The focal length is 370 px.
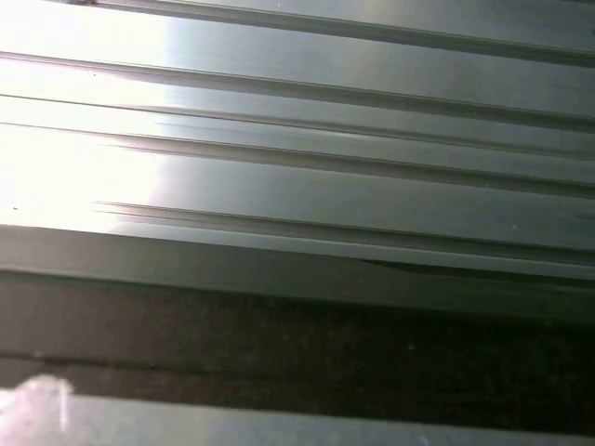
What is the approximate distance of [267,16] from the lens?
0.211 metres

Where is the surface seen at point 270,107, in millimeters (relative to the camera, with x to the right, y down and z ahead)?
(-16, -71, 216)

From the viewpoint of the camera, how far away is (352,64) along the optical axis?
0.215 m

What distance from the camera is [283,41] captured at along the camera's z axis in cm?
21.3

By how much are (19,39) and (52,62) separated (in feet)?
0.069

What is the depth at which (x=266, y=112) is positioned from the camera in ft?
0.710

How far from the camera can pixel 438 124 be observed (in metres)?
0.220

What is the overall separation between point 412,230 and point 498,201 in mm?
56

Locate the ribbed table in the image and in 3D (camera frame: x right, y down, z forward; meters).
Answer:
(298, 177), at (0.001, -0.031, 0.221)

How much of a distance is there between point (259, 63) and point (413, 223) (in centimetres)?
13.1

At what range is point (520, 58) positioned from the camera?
0.218m

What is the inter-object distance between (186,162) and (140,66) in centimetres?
6.0

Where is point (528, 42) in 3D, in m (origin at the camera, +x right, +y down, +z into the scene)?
(0.138, -0.111, 0.217)

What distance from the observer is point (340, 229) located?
0.226m

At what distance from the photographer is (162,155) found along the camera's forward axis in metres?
0.217
